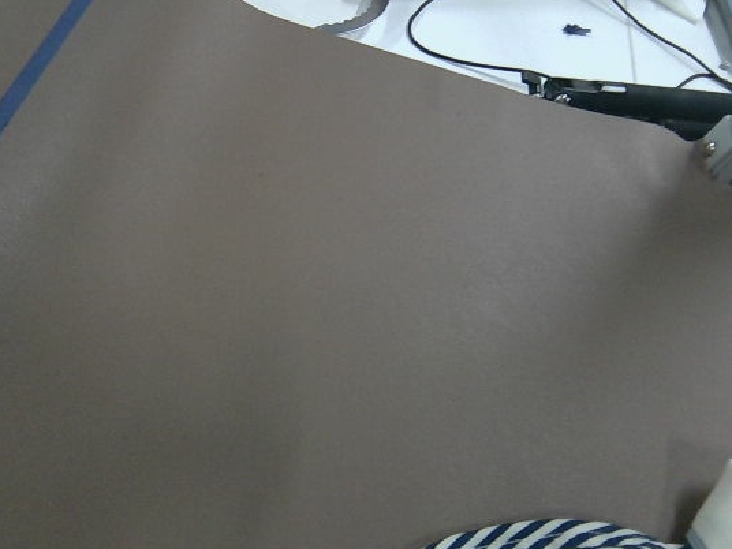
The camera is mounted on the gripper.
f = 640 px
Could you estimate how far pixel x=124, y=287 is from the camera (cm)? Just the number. 28.6
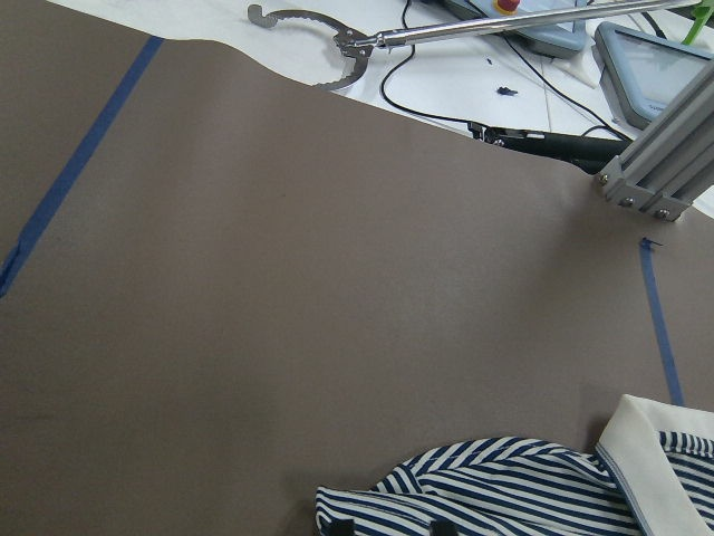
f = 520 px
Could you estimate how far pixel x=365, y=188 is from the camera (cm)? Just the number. 36.2
